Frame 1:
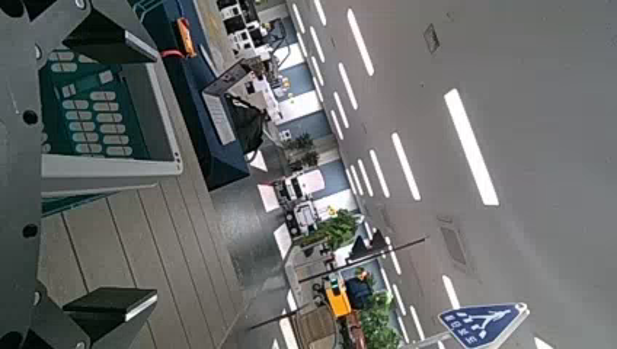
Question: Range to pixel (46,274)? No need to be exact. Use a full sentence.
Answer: The camera's distance to pixel (46,274) comes out to 352 mm.

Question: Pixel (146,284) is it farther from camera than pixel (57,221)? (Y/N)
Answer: Y

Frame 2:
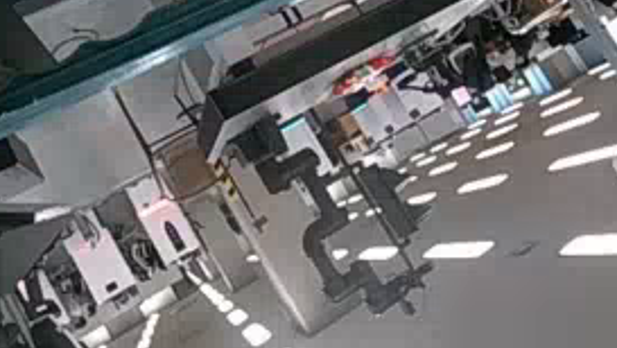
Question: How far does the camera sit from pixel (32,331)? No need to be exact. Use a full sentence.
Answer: From where the picture was taken, pixel (32,331) is about 2126 mm away.

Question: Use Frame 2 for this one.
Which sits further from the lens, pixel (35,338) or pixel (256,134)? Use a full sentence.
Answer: Comparing pixel (256,134) with pixel (35,338), the object at greater depth is pixel (35,338).

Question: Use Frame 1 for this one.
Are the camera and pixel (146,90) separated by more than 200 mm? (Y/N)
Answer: Y

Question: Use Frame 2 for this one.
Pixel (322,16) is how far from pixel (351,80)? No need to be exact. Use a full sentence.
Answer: From pixel (351,80) to pixel (322,16) it is 244 mm.

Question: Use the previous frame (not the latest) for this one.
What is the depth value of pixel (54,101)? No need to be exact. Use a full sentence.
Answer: The estimated depth of pixel (54,101) from the camera is 303 mm.

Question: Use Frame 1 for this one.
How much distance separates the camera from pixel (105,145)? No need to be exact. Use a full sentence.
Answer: The estimated depth of pixel (105,145) from the camera is 325 mm.

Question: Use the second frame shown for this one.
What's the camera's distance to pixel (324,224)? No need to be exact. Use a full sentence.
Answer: Pixel (324,224) is at a depth of 1781 mm.

